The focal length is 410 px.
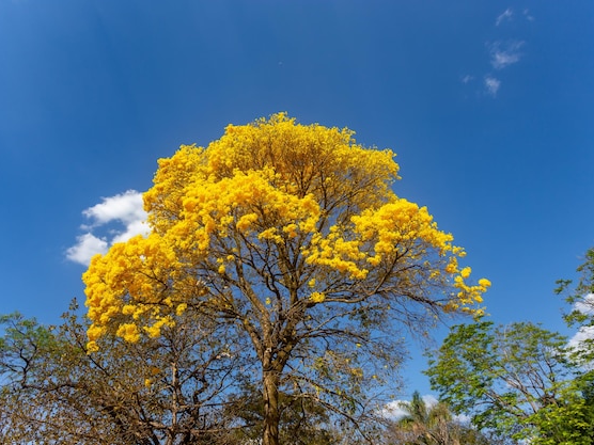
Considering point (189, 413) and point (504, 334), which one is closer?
point (189, 413)

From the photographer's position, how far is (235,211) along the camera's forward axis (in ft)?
27.5

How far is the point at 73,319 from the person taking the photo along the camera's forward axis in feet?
23.2

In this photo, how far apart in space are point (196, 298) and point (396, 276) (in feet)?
14.2

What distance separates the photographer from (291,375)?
7.93 metres

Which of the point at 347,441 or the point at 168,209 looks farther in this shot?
the point at 168,209

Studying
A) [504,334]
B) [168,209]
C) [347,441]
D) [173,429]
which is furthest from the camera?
[504,334]

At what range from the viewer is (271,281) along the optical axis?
9.41 meters

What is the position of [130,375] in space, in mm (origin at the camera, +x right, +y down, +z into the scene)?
(-2673, 2458, 6604)

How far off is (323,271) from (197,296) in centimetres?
277

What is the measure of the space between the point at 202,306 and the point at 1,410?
382cm

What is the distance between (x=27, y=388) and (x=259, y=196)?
217 inches

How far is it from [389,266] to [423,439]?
678 inches

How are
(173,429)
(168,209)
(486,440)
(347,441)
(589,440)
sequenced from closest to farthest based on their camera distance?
(173,429), (347,441), (168,209), (589,440), (486,440)

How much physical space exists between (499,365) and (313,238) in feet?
40.2

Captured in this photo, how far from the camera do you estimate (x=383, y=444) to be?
7.54 metres

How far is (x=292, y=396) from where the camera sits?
827cm

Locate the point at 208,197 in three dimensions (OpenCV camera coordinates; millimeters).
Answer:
(-1731, -485, 8069)

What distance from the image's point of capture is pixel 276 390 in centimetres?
820

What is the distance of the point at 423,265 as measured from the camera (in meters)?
8.18

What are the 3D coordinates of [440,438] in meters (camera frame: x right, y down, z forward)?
(6.63, 9.95, 19.01)

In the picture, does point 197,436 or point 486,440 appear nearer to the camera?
point 197,436

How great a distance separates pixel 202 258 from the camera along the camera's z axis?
334 inches
